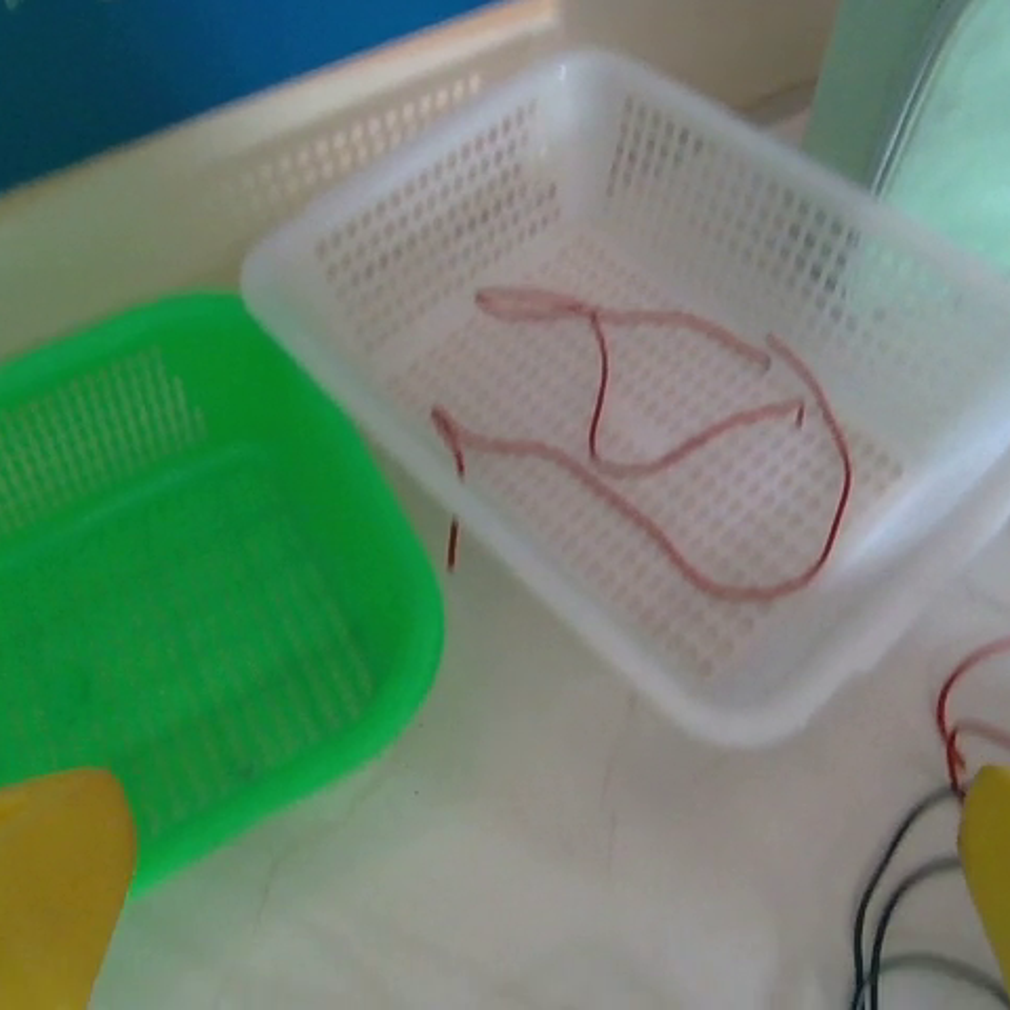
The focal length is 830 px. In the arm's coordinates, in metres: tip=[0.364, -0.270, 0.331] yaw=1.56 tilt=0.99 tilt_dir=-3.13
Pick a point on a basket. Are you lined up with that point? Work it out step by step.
Basket: at (781, 705)
Where the gripper would land if lowered vertically: (572, 945)
Offset right in the image ≈ 0.079 m
Offset up in the image ≈ 0.072 m
Image right, in the arm's axes = (cos(yaw), sin(yaw)) = (cos(1.56), sin(1.56)) = (0.011, 1.000)
Image up, in the arm's axes = (-sin(yaw), cos(yaw)) = (-1.000, 0.011)
Move = offset right · image right + offset up · image up = 0.079 · (0.011, 1.000) + 0.072 · (-1.000, 0.011) = (-0.071, 0.080) m
Target = tip + move = (0.364, -0.270) + (-0.071, 0.080) = (0.293, -0.190) m
Distance to move = √((-0.071)² + 0.080²) = 0.107 m
Lined up (within 0.02 m)? 0.107 ≥ 0.02, so no
